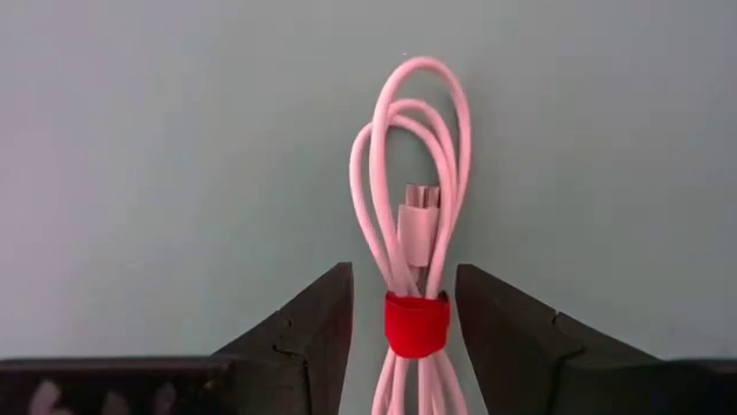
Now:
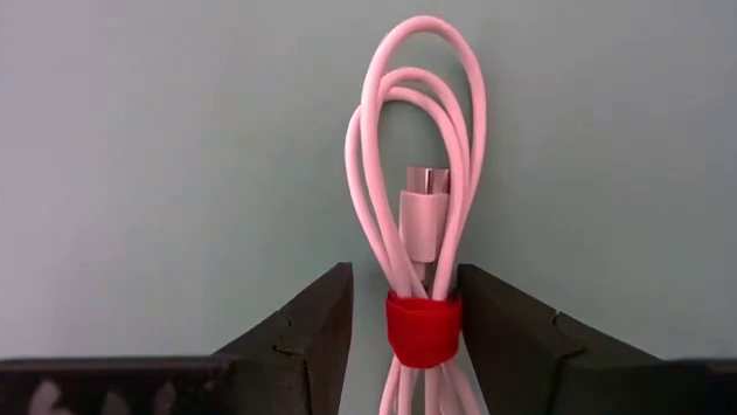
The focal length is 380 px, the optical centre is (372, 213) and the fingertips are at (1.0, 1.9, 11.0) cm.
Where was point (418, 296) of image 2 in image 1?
[413, 295]
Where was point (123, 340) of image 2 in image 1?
[131, 338]
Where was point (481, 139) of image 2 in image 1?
[468, 159]
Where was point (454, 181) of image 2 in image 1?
[444, 197]
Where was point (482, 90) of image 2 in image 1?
[469, 121]
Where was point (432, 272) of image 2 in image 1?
[425, 275]
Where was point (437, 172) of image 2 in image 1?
[430, 190]
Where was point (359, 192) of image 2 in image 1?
[362, 203]
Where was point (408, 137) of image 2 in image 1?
[403, 157]
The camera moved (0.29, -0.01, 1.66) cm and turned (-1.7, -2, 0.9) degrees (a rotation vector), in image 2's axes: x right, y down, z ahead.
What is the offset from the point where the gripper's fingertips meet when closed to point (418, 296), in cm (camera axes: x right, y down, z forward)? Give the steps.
In image 1: (413, 295)
Lens distortion: small
Without the rotation = (413, 295) rotated by (1.7, 2, -0.9) degrees = (427, 283)
Disparity in y = 283 - 296 = -13 px
Pixels from centre = 283 - 213 = 70 px
Depth = (focal length * move down - pixels from centre * move ahead) / disparity = (380 * (-0.01) - 70 * 1.66) / (-13) = (-3.8 - 116.2) / (-13) = -120 / (-13) = 9.2 cm
Right of the camera = (x - centre x) * depth / focal length = (418 - 372) * 9.2 / 380 = 1.1 cm
Down from the camera = (y - centre y) * depth / focal length = (296 - 213) * 9.2 / 380 = 2.0 cm
Offset = (right, down, depth) - fingertips = (1.1, 2.0, 9.2) - (1.0, 1.9, 11.0) = (0.1, 0.1, -1.8) cm
Would the fingertips close on that exact spot? yes
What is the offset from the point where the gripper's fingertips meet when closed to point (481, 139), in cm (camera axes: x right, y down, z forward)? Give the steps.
In image 1: (468, 159)
Lens distortion: small
Without the rotation = (468, 159) rotated by (1.7, 2, -0.9) degrees = (482, 145)
Disparity in y = 145 - 139 = 6 px, too small to triangulate
Depth: about 10.8 cm
Right of the camera = (x - centre x) * depth / focal length = (481 - 372) * 10.8 / 380 = 3.1 cm
Down from the camera = (y - centre y) * depth / focal length = (139 - 213) * 10.8 / 380 = -2.1 cm
Offset = (right, down, depth) - fingertips = (3.1, -2.1, 10.8) - (1.0, 1.9, 11.0) = (2.1, -4.0, -0.2) cm
Would the fingertips close on that exact spot? no
